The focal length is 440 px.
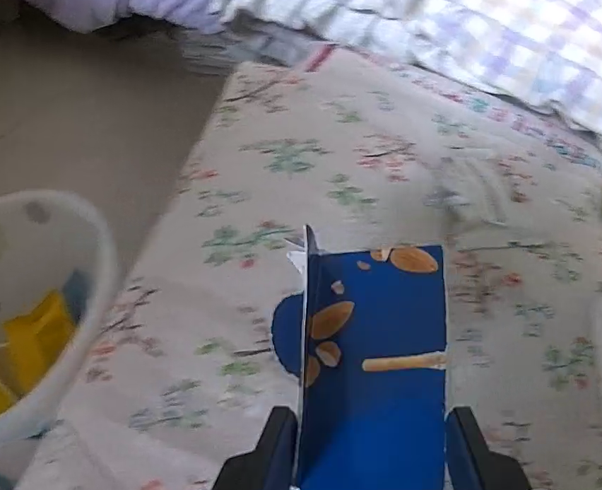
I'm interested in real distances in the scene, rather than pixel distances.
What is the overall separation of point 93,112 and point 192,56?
0.255m

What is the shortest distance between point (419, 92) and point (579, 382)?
0.277 m

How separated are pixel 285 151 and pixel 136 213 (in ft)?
1.490

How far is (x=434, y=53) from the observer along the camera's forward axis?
37.9 cm

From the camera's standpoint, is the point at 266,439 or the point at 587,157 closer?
the point at 266,439

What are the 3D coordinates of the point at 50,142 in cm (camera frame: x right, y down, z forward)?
(-52.0, -22.6, 77.6)

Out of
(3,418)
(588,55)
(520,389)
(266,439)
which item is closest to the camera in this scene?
(266,439)

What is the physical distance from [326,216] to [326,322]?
123 mm

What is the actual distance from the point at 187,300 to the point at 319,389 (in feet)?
0.338

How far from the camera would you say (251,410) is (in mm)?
179

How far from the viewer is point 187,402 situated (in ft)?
0.582

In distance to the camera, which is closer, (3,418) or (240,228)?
(3,418)

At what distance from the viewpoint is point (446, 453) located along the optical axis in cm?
10.6

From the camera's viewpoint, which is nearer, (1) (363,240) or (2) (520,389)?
(2) (520,389)

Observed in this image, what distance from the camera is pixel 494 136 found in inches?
13.64

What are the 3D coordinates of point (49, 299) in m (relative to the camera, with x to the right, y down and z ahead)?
(-0.182, 0.031, 0.273)

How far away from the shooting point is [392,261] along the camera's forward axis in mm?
156

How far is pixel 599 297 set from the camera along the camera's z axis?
24.8cm

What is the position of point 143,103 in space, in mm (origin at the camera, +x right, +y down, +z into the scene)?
(-349, -313, 874)

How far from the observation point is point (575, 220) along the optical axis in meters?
0.296

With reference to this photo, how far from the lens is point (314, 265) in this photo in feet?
0.527

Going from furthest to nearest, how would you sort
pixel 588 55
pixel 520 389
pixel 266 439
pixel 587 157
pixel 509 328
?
1. pixel 587 157
2. pixel 588 55
3. pixel 509 328
4. pixel 520 389
5. pixel 266 439

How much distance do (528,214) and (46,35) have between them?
150.0 cm
